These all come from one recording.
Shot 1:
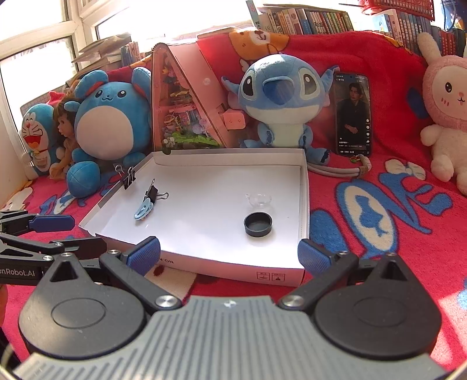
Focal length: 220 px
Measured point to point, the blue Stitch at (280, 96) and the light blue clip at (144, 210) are 263 mm apart.
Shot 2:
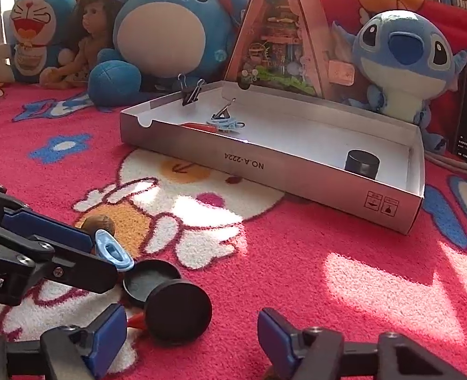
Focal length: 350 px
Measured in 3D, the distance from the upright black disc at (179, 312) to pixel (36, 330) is 80 mm.
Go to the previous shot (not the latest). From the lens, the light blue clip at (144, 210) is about 302 mm away.
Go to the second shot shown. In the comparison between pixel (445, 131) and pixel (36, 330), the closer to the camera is pixel (36, 330).
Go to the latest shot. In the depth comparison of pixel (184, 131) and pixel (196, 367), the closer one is pixel (196, 367).
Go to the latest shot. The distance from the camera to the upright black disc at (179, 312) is 149 mm.
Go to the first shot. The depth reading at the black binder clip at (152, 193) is 333 mm.
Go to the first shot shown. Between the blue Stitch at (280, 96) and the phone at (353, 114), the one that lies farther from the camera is the phone.
